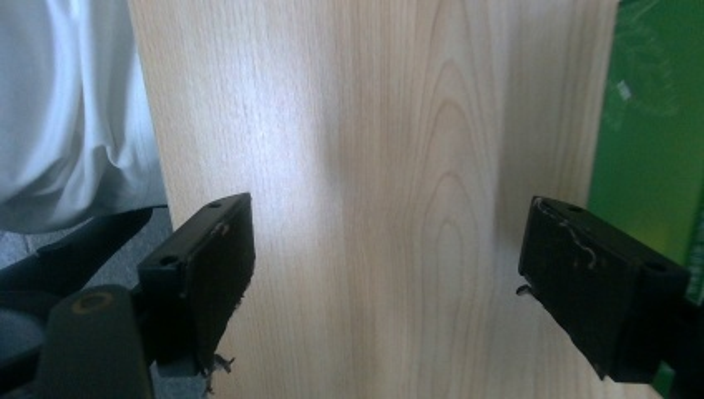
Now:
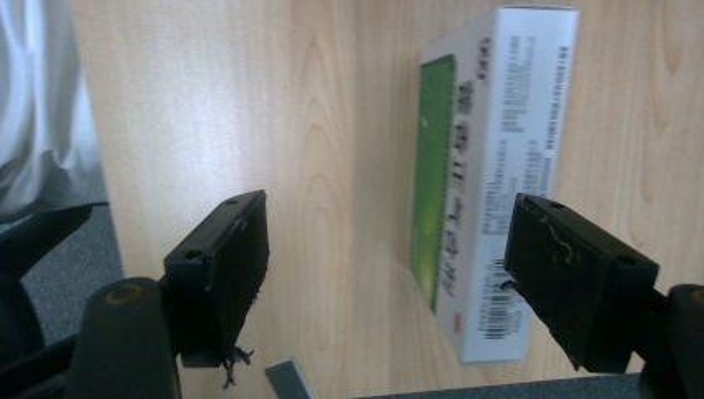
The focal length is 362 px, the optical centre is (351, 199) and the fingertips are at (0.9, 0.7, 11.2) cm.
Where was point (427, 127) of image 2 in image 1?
[629, 96]
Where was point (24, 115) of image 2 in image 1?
[70, 103]
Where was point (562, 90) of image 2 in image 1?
out of view
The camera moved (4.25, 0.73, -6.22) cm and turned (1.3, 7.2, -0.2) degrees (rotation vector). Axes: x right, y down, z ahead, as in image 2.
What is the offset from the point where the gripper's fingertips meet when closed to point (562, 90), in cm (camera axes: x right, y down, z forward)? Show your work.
Same point in image 1: out of view, so can't triangulate
Estimated depth ≈ 12.9 cm
Right of the camera = (x - centre x) · depth / focal length = (562 - 351) · 12.9 / 362 = 7.5 cm
Down from the camera = (y - centre y) · depth / focal length = (90 - 199) · 12.9 / 362 = -3.9 cm
Offset = (right, down, depth) - fingertips = (7.5, -3.9, 12.9) - (0.9, 0.7, 11.2) = (6.6, -4.6, 1.7) cm
Between the fingers? no
